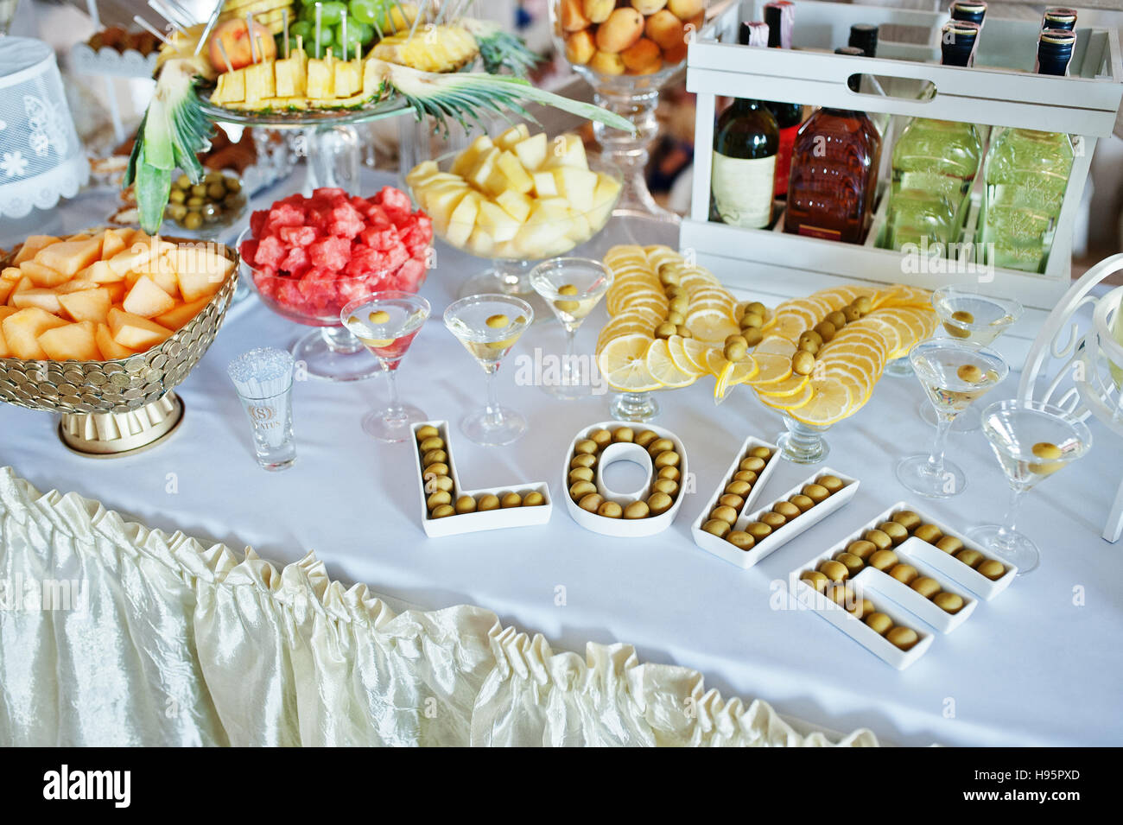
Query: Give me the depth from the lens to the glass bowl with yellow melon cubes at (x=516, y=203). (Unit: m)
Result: Roughly 1.51 m.
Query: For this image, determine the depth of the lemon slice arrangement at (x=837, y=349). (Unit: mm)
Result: The camera is 1359 mm from the lemon slice arrangement at (x=837, y=349).
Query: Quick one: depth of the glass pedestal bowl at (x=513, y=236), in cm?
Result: Estimated at 152 cm.
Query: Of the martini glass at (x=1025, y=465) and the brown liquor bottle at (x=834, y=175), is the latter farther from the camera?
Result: yes
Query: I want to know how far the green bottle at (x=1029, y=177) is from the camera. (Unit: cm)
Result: About 139 cm.
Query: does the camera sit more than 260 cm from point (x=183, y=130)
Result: no
